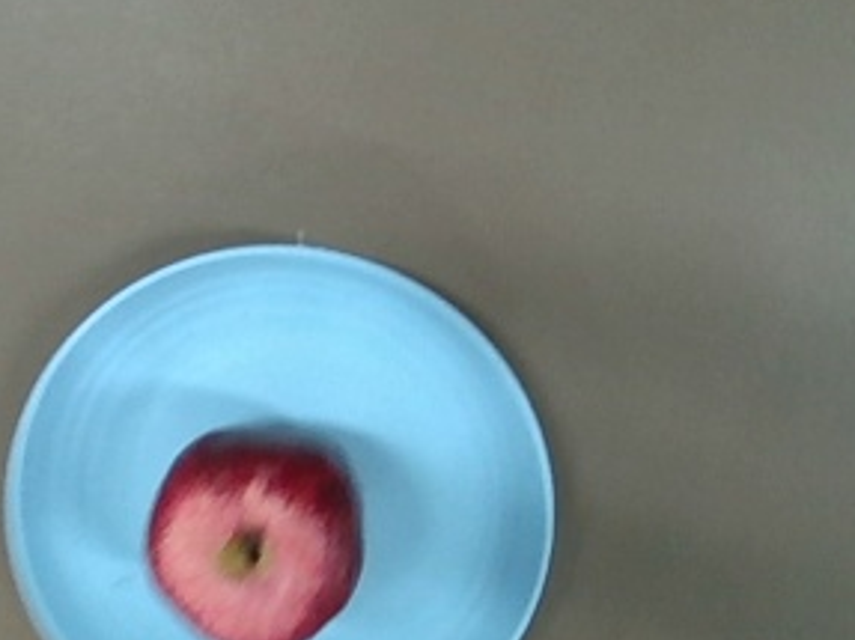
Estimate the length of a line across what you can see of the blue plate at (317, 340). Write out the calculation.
Real span ≈ 19.7 cm
Opposite edges: (7, 510), (552, 510)
Apparent span = 552 − 7 = 545 px
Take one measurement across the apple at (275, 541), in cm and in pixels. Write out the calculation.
Real span ≈ 6.7 cm
Opposite edges: (147, 541), (358, 541)
Apparent span = 358 − 147 = 211 px
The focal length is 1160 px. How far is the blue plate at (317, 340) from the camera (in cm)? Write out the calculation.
Distance from the camera = focal length × real span / apparent span = 1160 × 19.7 / 545 = 41.9 cm
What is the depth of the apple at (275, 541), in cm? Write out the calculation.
Distance from the camera = focal length × real span / apparent span = 1160 × 6.7 / 211 = 36.8 cm
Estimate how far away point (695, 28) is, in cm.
40.4
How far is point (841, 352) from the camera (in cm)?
41.9
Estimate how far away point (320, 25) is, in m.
0.413
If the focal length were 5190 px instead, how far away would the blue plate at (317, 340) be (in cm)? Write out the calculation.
Distance from the camera = focal length × real span / apparent span = 5190 × 19.7 / 545 = 187.6 cm
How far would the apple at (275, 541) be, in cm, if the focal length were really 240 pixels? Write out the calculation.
Distance from the camera = focal length × real span / apparent span = 240 × 6.7 / 211 = 7.6 cm
